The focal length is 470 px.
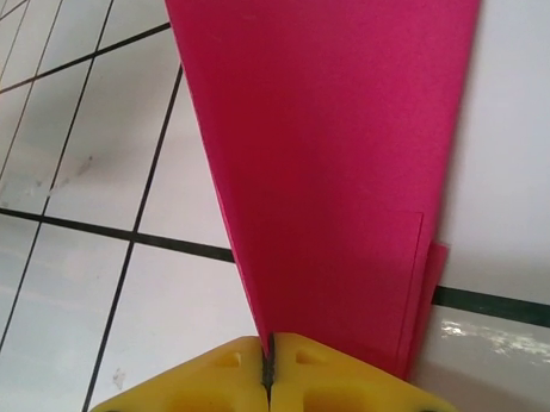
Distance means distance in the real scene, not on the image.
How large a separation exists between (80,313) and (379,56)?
157 mm

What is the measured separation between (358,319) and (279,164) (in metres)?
0.049

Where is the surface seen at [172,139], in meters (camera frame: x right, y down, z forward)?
(-0.041, -0.027, 0.187)

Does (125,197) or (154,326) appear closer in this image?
(154,326)

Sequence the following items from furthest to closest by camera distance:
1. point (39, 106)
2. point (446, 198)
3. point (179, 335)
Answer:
1. point (39, 106)
2. point (179, 335)
3. point (446, 198)

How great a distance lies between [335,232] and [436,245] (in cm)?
2.4

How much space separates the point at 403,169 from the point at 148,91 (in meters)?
0.141

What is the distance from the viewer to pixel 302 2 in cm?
14.6

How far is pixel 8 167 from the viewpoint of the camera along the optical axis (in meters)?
0.321

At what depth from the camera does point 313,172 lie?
0.125 meters

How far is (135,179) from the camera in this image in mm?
198

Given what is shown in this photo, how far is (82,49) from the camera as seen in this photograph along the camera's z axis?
286mm

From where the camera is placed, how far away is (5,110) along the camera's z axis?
369 mm

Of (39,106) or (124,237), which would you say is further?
(39,106)

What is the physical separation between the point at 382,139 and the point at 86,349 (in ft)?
0.472

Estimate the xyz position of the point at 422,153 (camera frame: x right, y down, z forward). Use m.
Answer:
(0.034, -0.012, 0.109)

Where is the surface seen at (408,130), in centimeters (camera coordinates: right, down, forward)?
(3.2, -1.8, 11.2)

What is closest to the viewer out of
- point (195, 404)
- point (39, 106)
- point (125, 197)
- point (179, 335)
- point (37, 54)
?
point (195, 404)

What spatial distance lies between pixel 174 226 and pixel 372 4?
0.322 ft

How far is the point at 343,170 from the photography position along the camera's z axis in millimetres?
119

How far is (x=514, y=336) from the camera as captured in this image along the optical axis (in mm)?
89

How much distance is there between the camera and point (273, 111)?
0.140 meters
